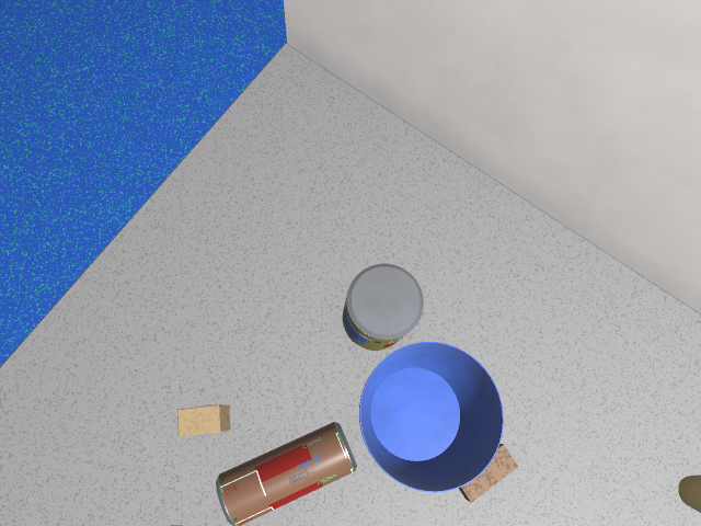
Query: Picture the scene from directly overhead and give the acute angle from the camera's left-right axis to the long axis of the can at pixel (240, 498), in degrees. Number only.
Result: 24
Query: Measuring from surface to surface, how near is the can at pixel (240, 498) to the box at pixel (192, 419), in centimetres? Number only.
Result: 3.6
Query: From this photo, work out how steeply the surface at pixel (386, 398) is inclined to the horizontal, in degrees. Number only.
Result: 0
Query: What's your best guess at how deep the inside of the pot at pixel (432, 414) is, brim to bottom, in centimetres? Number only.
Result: 9.1
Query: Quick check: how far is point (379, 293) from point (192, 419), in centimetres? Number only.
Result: 21.8
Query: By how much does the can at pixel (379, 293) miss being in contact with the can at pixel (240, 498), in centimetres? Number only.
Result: 8.5
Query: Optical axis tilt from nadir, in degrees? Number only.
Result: 15
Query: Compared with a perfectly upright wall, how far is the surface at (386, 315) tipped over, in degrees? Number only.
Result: 90
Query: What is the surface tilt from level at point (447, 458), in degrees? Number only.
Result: 71
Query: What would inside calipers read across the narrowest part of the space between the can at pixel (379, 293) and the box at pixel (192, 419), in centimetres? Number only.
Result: 14.9
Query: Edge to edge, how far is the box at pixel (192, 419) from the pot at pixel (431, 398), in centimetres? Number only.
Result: 13.4
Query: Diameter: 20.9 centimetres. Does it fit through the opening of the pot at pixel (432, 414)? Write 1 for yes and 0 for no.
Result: 0
